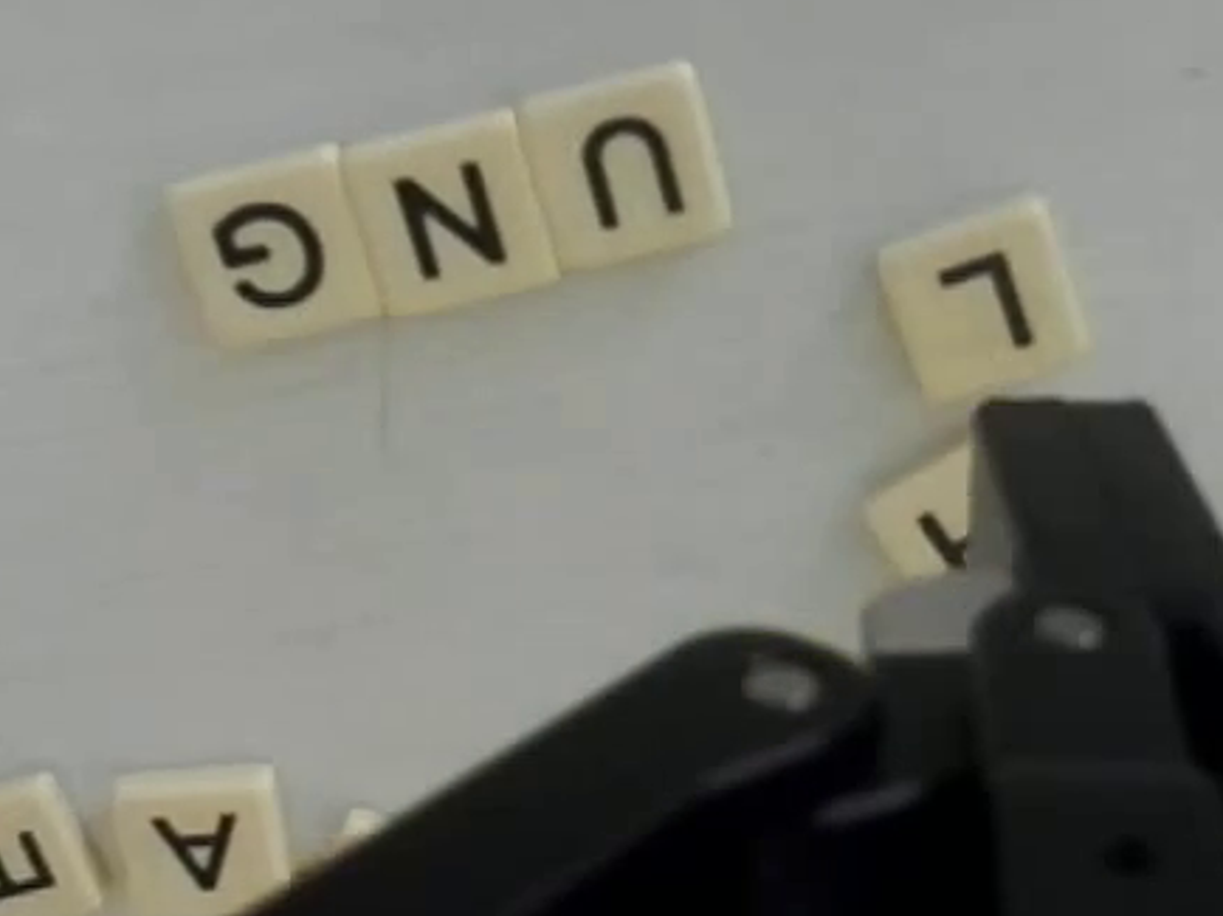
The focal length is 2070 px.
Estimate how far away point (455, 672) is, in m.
0.24
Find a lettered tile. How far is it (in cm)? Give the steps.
Location: (438, 181)
Edge pixels: (428, 132), (470, 301)
Span in the image = √((470 − 428)² + (301 − 132)²) = 174 px
Real span ≈ 1.9 cm
Depth = focal length × real span ÷ span in the image = 2070 × 1.9 ÷ 174 = 22.6 cm
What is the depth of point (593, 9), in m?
0.21
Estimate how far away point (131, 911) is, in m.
0.25
